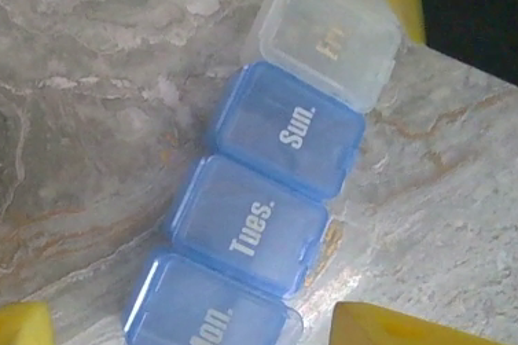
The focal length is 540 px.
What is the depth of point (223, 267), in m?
0.142
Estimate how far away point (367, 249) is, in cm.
17.7
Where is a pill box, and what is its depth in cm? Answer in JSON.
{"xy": [237, 221], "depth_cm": 14.4}
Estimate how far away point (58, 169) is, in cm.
15.5
